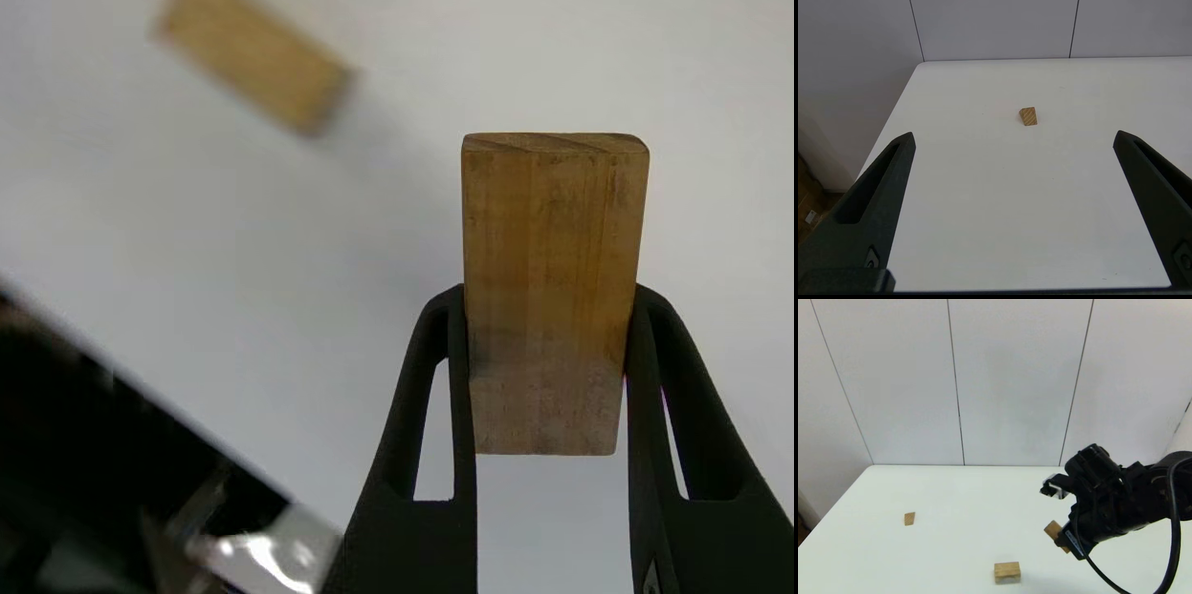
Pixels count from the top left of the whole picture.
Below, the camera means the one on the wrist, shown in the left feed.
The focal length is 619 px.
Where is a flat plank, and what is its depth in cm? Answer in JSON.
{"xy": [552, 292], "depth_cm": 11.8}
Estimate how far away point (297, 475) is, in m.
0.310
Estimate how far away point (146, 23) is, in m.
0.266
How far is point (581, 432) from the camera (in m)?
0.134
